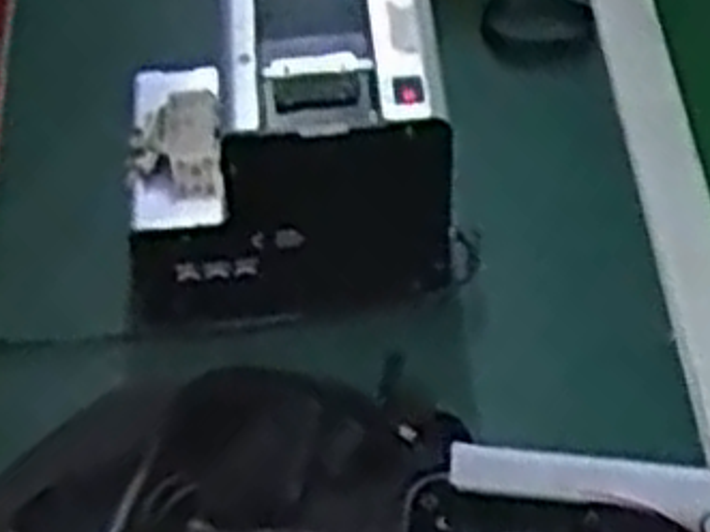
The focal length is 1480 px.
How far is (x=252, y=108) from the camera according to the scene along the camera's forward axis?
0.742 metres

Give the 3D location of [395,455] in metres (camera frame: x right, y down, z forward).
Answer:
(0.020, 0.094, 0.726)

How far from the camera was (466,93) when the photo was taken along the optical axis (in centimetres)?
92.3

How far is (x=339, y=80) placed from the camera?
79.9cm

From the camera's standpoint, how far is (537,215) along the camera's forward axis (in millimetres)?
866

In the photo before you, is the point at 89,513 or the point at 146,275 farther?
the point at 146,275

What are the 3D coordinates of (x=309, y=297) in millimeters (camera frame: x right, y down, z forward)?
(-25, 17, 809)

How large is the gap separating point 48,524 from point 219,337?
6.94 inches

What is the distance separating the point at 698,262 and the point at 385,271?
0.187m

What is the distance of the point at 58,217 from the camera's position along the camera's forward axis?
3.072 feet

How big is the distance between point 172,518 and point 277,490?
0.054m

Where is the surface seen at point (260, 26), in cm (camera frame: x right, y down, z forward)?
(-5.0, -12.5, 78.4)

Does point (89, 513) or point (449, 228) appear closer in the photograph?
point (89, 513)

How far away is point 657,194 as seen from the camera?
34.92 inches

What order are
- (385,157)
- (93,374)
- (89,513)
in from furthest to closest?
(93,374) → (385,157) → (89,513)

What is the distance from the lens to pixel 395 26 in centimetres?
77.8

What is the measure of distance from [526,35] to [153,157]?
0.299 m

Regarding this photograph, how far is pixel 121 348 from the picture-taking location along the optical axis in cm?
83.3

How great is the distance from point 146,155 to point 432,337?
0.184 metres

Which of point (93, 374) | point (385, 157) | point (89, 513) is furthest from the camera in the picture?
point (93, 374)

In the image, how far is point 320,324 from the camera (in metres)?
0.815

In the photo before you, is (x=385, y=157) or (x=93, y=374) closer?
(x=385, y=157)

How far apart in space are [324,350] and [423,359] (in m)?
0.055
